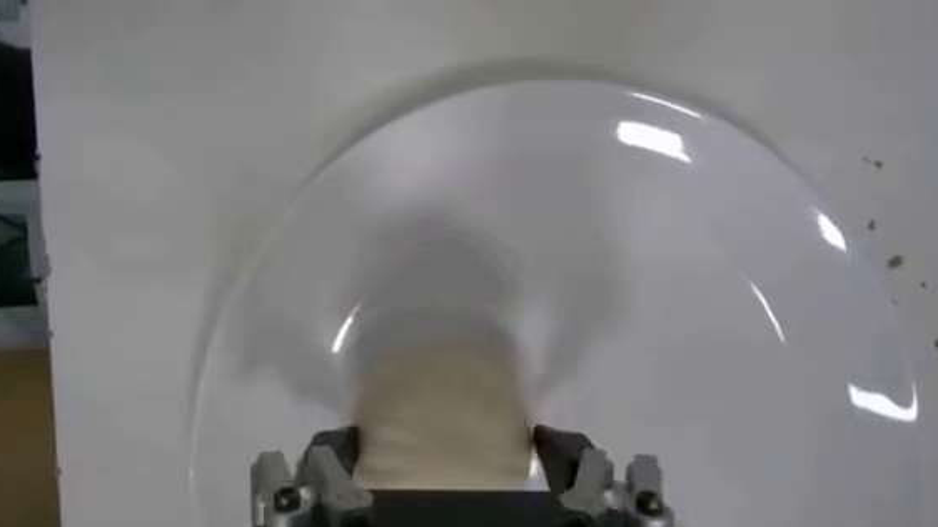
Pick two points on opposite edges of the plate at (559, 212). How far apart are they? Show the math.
Actual size ≈ 31.7 cm
Edge pixels: (209, 346), (904, 348)
Size in the image = √((904 - 209)² + (348 - 346)²) = 695 px
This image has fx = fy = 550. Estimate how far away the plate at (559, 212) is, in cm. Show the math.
Depth = focal length × actual size / size in the image = 550 × 31.7 / 695 = 25.1 cm
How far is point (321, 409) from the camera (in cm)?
24.2
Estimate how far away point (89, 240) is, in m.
0.243
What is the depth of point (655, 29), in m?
0.265
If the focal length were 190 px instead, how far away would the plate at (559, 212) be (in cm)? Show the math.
Depth = focal length × actual size / size in the image = 190 × 31.7 / 695 = 8.7 cm
